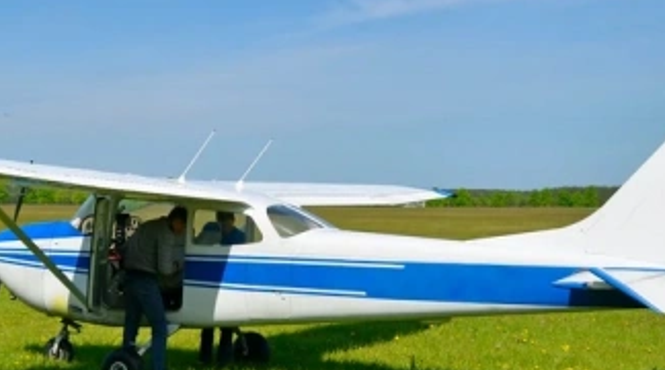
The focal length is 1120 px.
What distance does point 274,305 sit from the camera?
10897 millimetres

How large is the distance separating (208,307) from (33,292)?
7.14ft

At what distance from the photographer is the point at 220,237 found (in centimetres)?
1116

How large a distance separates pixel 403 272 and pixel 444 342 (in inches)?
162

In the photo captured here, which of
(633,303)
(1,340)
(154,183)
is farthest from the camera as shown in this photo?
(1,340)

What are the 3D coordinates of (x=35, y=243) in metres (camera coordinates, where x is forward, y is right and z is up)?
(11.94, -3.22, -0.64)

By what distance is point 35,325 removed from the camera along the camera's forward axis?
1518cm

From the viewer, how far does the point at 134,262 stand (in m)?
10.8

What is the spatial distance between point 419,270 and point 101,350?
15.5ft

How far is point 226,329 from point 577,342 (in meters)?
5.04

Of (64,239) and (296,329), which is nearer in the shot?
(64,239)

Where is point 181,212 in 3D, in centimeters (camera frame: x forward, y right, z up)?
(1112, -151, -28)

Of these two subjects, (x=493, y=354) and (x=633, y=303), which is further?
(x=493, y=354)

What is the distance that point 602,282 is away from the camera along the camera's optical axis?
9.36 m

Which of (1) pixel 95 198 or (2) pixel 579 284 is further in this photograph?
(1) pixel 95 198

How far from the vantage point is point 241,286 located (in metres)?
11.0

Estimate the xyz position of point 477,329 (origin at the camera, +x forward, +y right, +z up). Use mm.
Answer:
(15533, 1991, -2002)

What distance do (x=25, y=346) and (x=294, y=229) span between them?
4.14 m

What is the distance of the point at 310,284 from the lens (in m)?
10.7

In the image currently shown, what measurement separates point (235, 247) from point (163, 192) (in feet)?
3.10

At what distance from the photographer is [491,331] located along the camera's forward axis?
15.3 m

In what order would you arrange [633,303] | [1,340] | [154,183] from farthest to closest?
1. [1,340]
2. [154,183]
3. [633,303]

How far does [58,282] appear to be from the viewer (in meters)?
11.8
